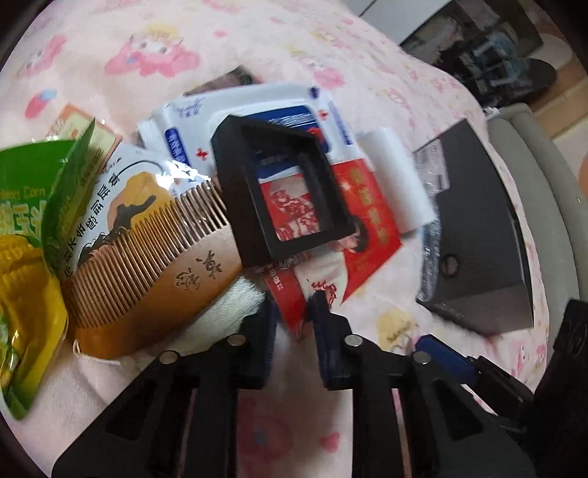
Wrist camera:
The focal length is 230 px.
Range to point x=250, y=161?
91mm
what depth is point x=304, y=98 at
157mm
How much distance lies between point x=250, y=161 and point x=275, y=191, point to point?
33mm
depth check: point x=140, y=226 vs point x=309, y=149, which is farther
point x=309, y=149
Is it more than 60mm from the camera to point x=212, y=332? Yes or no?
yes
